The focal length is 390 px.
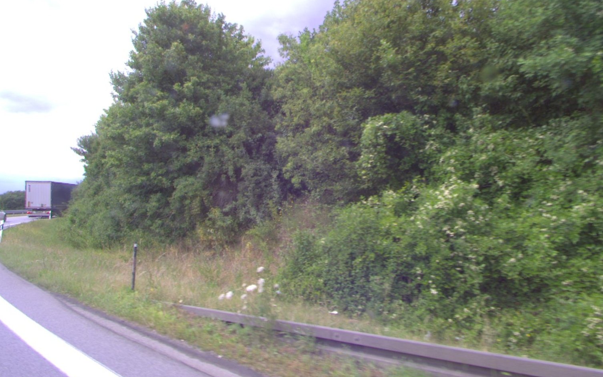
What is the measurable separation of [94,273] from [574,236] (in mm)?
8165

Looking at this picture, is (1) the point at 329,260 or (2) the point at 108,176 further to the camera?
(2) the point at 108,176

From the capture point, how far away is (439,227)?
6.20m

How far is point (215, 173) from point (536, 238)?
30.2 ft

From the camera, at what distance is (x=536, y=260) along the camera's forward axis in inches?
216

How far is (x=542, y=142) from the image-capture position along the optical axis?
6.62 meters

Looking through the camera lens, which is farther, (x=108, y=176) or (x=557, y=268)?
(x=108, y=176)

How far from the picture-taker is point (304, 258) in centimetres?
784

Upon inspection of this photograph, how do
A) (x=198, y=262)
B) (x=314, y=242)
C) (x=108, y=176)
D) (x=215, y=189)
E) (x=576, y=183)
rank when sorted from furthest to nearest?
(x=108, y=176) > (x=215, y=189) > (x=198, y=262) > (x=314, y=242) > (x=576, y=183)

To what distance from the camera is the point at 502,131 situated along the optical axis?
23.6 feet

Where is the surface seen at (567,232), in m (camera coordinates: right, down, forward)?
(3.76, 0.60, 5.44)

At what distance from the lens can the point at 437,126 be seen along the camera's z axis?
8.00 metres

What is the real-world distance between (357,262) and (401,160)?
2935 mm

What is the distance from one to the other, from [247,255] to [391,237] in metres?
4.94

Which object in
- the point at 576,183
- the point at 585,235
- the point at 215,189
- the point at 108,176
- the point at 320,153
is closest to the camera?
the point at 585,235

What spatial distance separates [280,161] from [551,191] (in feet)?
26.1

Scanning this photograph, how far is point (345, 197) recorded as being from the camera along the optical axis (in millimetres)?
9259

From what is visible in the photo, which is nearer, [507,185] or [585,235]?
[585,235]

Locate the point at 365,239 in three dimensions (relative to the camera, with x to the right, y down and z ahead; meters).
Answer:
(1.12, 0.85, 6.79)

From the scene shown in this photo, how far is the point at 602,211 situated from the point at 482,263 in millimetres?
1749

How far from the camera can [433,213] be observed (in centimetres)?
595

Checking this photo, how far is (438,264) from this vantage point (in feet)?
19.4

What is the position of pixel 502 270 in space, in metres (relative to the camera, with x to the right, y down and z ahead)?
(3.01, 1.17, 5.77)
